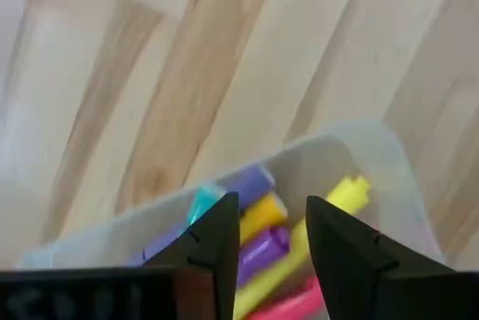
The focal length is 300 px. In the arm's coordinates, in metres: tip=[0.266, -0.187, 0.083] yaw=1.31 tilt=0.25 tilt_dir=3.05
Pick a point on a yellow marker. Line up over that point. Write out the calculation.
Yellow marker: at (265, 214)
Where the gripper would land: (271, 176)
Offset right in the picture: about -0.004 m
Offset up in the picture: about -0.021 m
Picture right, in the arm's axes = (cos(yaw), sin(yaw)) = (cos(1.31), sin(1.31)) = (0.258, 0.966)
Picture up, in the arm's axes = (-sin(yaw), cos(yaw)) = (-0.966, 0.258)
Move = offset right * picture right + offset up * picture up = -0.004 * (0.258, 0.966) + (-0.021) * (-0.966, 0.258) = (0.019, -0.009) m
Target = tip + move = (0.266, -0.187) + (0.019, -0.009) = (0.285, -0.196) m
Distance to move = sqrt(0.019^2 + (-0.009)^2) = 0.021 m
Already lined up (within 0.02 m)? 0.021 >= 0.02, so no
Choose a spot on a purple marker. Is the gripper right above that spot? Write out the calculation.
Purple marker: at (267, 248)
Where the gripper would land: (271, 176)
Offset right in the picture: about -0.002 m
Offset up in the picture: about -0.039 m
Picture right, in the arm's axes = (cos(yaw), sin(yaw)) = (cos(1.31), sin(1.31)) = (0.258, 0.966)
Picture up, in the arm's axes = (-sin(yaw), cos(yaw)) = (-0.966, 0.258)
Move = offset right * picture right + offset up * picture up = -0.002 * (0.258, 0.966) + (-0.039) * (-0.966, 0.258) = (0.037, -0.012) m
Target = tip + move = (0.266, -0.187) + (0.037, -0.012) = (0.303, -0.199) m
Distance to move = sqrt(0.037^2 + (-0.012)^2) = 0.039 m
Lined up (within 0.02 m)? 0.039 >= 0.02, so no
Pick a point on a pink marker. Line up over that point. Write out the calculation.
Pink marker: at (303, 305)
Where the gripper would land: (271, 176)
Offset right in the picture: about 0.018 m
Offset up in the picture: about -0.076 m
Picture right, in the arm's axes = (cos(yaw), sin(yaw)) = (cos(1.31), sin(1.31)) = (0.258, 0.966)
Picture up, in the arm's axes = (-sin(yaw), cos(yaw)) = (-0.966, 0.258)
Move = offset right * picture right + offset up * picture up = 0.018 * (0.258, 0.966) + (-0.076) * (-0.966, 0.258) = (0.078, -0.002) m
Target = tip + move = (0.266, -0.187) + (0.078, -0.002) = (0.344, -0.189) m
Distance to move = sqrt(0.078^2 + (-0.002)^2) = 0.078 m
Already lined up (within 0.02 m)? 0.078 >= 0.02, so no
